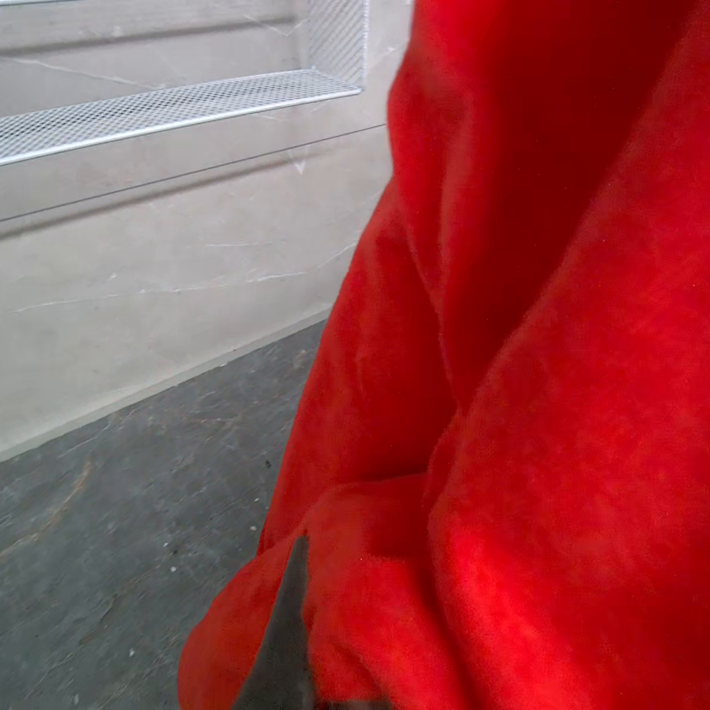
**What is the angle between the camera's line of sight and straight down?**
~49°

